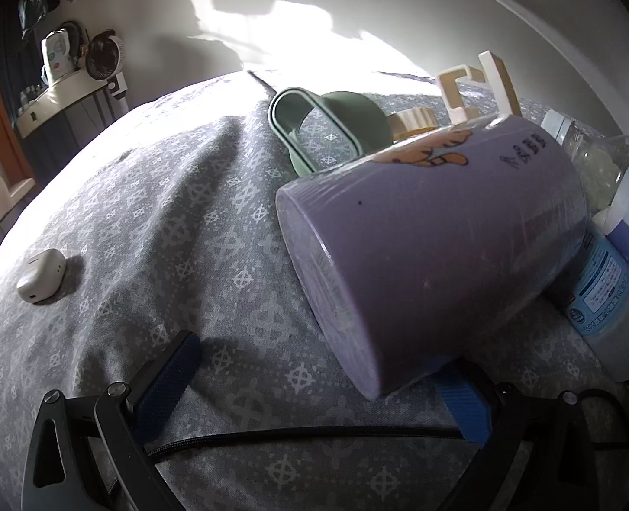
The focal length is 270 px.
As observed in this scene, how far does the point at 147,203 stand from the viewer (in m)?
0.165

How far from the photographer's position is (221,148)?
0.191 meters

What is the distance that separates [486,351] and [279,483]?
0.312 ft

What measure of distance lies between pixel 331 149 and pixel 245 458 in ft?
0.633

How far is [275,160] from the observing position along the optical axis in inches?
6.64

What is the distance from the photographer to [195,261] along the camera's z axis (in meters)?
0.129

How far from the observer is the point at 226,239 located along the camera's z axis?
13.5 cm

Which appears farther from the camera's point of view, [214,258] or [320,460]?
[214,258]

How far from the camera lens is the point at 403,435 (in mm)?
73

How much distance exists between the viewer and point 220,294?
0.116m

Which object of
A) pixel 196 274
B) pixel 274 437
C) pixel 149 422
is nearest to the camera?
pixel 149 422

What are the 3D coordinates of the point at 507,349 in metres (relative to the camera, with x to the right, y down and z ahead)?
(0.085, 0.041, 0.088)

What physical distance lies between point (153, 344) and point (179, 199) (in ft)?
0.304

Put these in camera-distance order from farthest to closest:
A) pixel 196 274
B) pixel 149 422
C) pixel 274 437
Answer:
pixel 196 274
pixel 274 437
pixel 149 422

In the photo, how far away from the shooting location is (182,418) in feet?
0.269

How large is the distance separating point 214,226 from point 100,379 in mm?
106

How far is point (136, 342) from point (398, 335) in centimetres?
11.4

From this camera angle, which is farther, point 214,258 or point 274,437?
point 214,258

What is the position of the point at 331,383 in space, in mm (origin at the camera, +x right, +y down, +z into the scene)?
(6, 47, 89)

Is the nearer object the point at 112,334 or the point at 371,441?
the point at 371,441

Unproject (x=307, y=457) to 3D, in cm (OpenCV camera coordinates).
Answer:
(-0.2, 6.9, 7.1)

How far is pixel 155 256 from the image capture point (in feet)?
0.409

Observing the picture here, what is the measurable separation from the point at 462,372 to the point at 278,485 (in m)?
0.072
